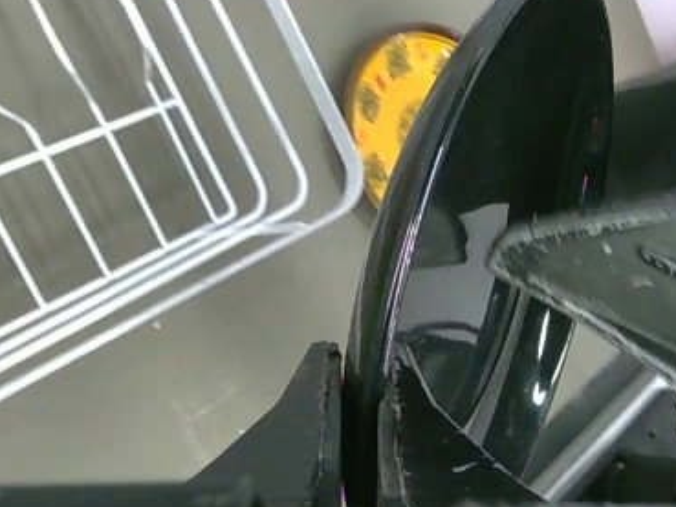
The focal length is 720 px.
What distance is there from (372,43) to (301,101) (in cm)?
6.9

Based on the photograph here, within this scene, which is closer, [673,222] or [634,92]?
[673,222]

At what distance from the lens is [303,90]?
42.6cm

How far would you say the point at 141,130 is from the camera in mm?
369

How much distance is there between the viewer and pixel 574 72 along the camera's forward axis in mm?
185

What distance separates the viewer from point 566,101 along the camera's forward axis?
0.191 m

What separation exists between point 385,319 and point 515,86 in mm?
84

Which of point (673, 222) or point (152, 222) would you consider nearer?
point (673, 222)

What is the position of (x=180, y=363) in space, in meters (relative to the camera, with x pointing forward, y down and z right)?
(0.364, 0.056, -0.080)

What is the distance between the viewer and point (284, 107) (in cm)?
41.8

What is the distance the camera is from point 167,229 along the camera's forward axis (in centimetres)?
37.0

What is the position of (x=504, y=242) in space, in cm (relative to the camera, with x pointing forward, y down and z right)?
(17.5, -0.3, 4.1)

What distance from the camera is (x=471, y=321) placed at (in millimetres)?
196

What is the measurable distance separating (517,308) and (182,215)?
21.4 cm

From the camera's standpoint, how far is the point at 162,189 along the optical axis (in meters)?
0.372

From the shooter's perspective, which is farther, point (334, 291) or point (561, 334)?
point (334, 291)

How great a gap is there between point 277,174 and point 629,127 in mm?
220

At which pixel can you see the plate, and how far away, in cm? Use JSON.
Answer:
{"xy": [497, 176], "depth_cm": 18.2}
